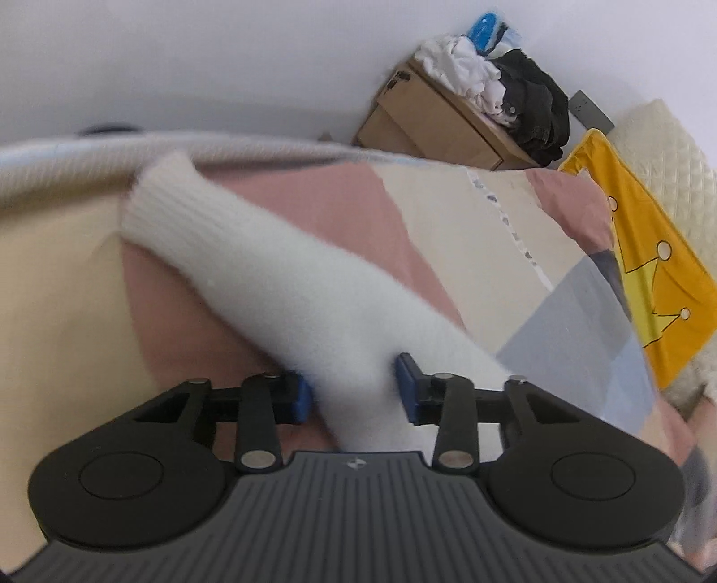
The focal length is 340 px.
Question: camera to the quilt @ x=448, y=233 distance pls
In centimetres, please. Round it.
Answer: 29 centimeters

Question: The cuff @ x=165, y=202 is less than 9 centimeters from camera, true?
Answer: no

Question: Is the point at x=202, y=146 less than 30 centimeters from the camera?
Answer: yes

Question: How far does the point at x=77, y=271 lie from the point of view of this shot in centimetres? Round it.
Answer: 11 centimeters

